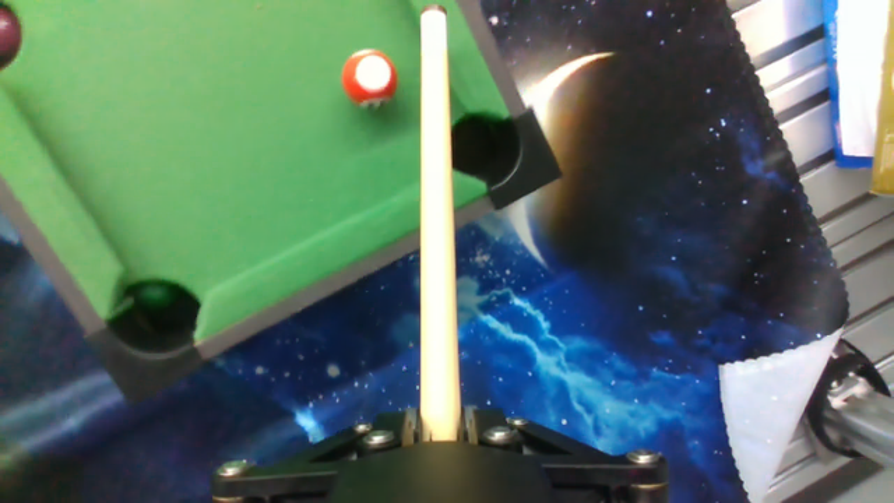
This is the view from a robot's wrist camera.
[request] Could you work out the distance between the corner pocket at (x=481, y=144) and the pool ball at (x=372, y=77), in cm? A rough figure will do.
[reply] Around 8 cm
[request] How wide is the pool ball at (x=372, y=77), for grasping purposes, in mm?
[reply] Around 24 mm
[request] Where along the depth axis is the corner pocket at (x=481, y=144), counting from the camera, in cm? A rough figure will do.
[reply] Around 33 cm
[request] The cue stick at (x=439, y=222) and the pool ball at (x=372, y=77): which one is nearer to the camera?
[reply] The cue stick
